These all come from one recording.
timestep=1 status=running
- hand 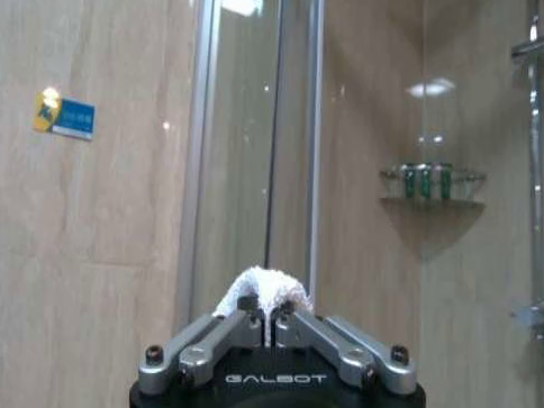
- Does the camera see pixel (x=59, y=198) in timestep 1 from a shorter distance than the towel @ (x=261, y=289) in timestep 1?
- No.
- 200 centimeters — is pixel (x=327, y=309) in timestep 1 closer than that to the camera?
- Yes.
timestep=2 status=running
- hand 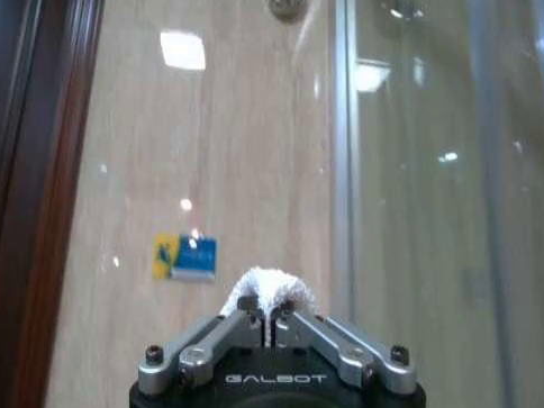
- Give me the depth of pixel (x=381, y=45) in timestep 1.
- 127.1 centimeters.
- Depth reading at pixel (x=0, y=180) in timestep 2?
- 73.3 centimeters.
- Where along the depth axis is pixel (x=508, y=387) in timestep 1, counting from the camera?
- 97.0 centimeters.
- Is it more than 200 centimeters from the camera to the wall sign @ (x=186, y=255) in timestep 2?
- No.
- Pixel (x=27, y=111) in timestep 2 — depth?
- 76.9 centimeters.
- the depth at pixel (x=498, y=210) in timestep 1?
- 108.0 centimeters.
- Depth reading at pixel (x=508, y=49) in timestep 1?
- 111.7 centimeters.
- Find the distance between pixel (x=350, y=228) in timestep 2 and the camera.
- 70.8 centimeters.
